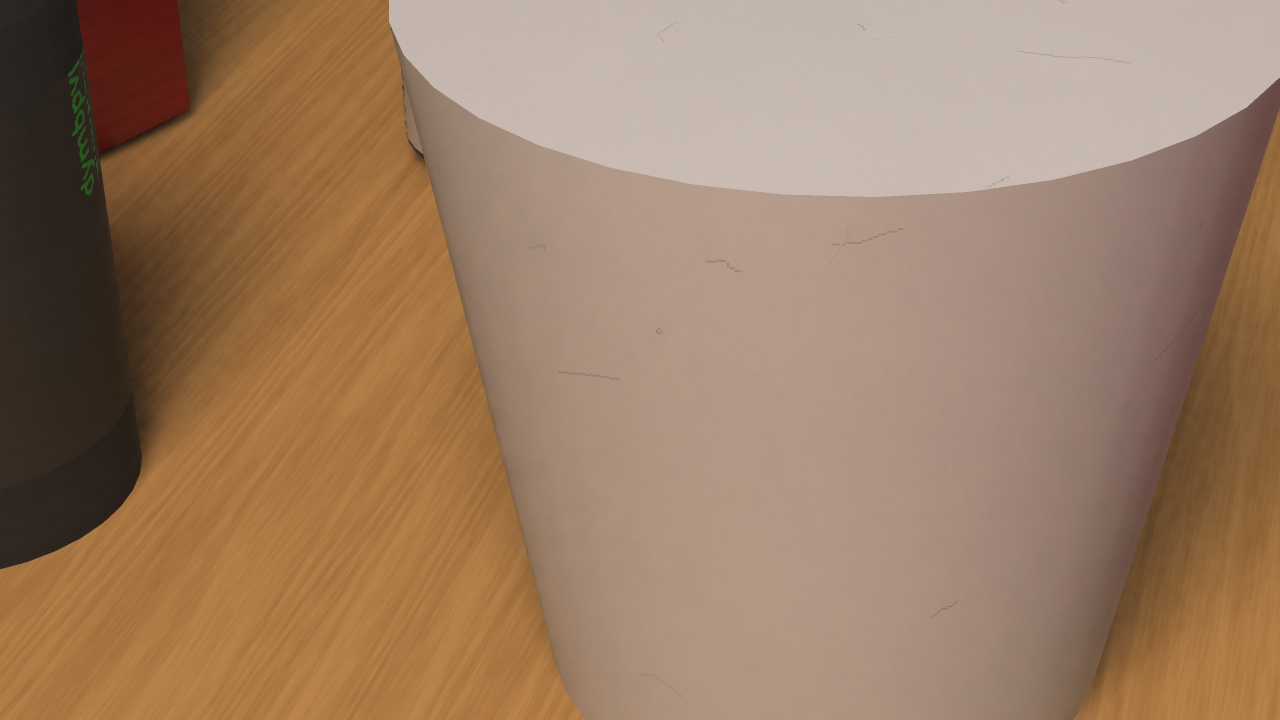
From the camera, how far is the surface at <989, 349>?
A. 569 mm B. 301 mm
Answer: B
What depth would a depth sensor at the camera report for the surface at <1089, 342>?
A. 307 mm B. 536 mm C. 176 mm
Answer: A
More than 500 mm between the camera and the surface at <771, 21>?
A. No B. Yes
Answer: A
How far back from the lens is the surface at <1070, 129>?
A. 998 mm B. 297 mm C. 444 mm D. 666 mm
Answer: B
